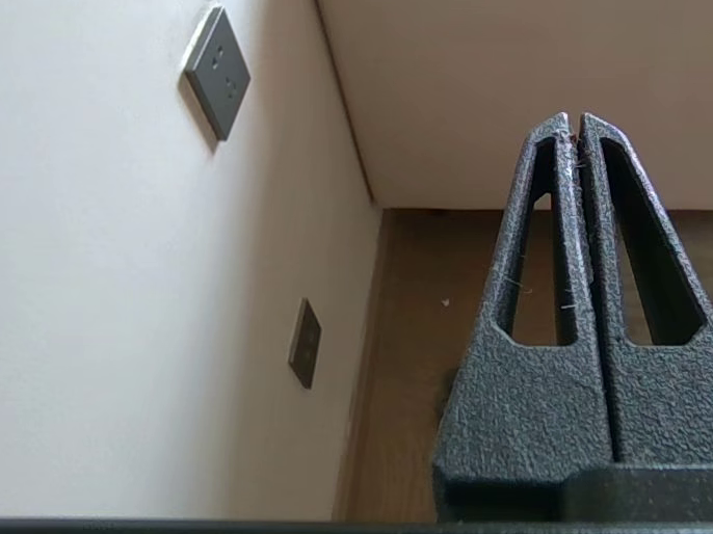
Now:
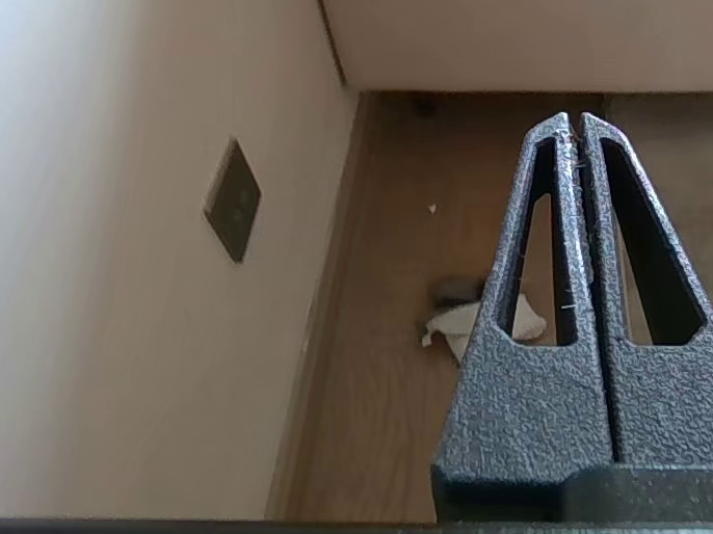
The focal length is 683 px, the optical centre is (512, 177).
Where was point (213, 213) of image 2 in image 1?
[294, 361]
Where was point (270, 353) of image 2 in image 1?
[325, 448]
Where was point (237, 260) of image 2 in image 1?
[307, 387]
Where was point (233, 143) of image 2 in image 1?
[305, 301]
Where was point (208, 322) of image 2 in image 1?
[290, 444]
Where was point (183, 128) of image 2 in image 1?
[278, 315]
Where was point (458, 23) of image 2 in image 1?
[468, 165]
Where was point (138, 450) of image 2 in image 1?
out of view
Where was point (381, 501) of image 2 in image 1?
out of view
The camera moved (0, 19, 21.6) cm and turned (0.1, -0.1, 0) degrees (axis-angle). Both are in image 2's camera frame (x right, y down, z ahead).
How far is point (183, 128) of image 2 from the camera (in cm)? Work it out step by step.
Same point in image 1: (278, 315)
Lens distortion: small
Corrected for the turn = (278, 315) rotated by (-0.1, 0.1, 0) degrees = (279, 316)
Shift in y = 316 − 128 = 188 px
Pixels from centre = 316 − 177 = 139 px
Depth = (focal length × move down − pixels from centre × move ahead) / shift = (683 × 19 − 139 × 21.6) / 188 = (12977 − 3002.4) / 188 = 9974.6 / 188 = 53.1 cm
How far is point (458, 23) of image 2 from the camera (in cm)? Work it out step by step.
Same point in image 1: (468, 165)
Lens distortion: small
Corrected for the turn = (468, 165) rotated by (-0.1, 0.1, 0) degrees = (469, 166)
Shift in y = 166 − 23 = 143 px
Pixels from centre = 166 − 177 = -11 px
Depth = (focal length × move down − pixels from centre × move ahead) / shift = (683 × 19 − (-11) × 21.6) / 143 = (12977 − (-237.6)) / 143 = 13214.6 / 143 = 92.4 cm
